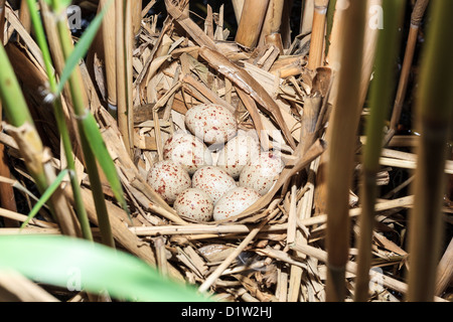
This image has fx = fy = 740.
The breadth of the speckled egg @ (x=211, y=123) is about 31 millimetres.
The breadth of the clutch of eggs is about 103 millimetres.
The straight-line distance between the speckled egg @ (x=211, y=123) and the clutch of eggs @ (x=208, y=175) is 44 millimetres.
